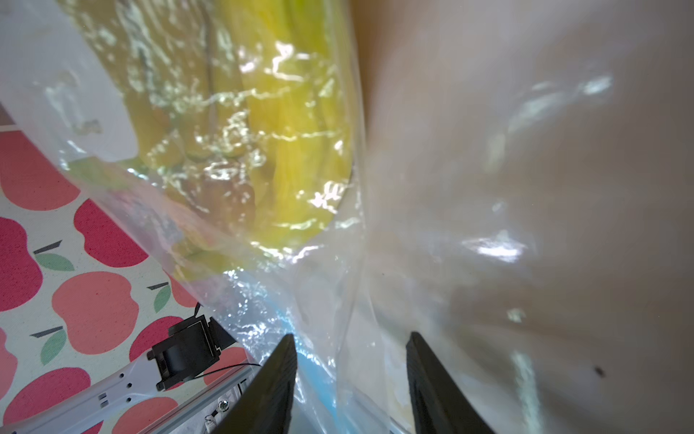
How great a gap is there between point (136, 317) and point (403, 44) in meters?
0.868

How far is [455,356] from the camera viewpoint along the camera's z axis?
0.101 meters

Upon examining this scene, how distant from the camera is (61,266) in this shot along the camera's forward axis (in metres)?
0.569

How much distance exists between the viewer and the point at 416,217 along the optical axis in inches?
3.74

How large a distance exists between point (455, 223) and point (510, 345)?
4.2 centimetres

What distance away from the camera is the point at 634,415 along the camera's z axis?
61 mm

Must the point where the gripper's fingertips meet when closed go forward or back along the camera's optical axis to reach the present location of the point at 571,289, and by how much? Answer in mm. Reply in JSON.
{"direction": "back", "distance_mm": 32}

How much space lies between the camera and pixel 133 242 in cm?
64.7

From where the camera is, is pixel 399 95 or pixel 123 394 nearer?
pixel 399 95

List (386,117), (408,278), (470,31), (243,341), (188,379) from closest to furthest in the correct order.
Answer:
(470,31), (386,117), (408,278), (243,341), (188,379)

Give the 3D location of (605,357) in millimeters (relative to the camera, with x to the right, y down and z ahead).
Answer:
(66, 35, 62)

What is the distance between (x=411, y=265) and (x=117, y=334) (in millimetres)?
846

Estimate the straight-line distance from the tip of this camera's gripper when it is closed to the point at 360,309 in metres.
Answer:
0.052

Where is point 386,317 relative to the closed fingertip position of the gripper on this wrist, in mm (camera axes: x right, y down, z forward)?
(20, 3, 35)

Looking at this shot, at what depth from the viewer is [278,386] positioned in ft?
0.241

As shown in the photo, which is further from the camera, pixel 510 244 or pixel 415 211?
pixel 415 211

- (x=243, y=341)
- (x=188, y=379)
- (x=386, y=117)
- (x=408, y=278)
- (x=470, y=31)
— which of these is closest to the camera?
(x=470, y=31)

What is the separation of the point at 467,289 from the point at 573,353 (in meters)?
0.030

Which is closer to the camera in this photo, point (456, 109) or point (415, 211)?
point (456, 109)

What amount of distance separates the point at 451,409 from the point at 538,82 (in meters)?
0.077

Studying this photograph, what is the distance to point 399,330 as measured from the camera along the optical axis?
124mm

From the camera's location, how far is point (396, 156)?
92mm

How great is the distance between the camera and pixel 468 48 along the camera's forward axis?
6.4 cm

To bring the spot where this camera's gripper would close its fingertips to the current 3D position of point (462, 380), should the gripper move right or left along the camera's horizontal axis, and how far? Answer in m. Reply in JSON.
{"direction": "right", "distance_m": 0.047}

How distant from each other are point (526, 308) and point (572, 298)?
1.2 centimetres

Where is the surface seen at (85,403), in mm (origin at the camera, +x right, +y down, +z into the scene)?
(-353, 243, 326)

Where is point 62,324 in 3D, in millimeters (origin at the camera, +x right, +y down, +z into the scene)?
(-665, 249, 563)
